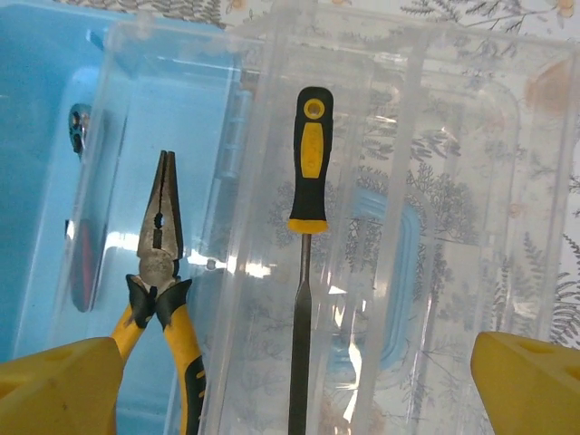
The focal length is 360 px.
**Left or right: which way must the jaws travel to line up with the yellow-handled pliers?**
Left.

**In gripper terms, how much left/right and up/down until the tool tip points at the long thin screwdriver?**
Right 0.008 m, up 0.045 m.

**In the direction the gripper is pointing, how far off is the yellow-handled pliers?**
0.076 m.

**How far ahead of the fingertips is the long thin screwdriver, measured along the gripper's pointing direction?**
0.076 m.

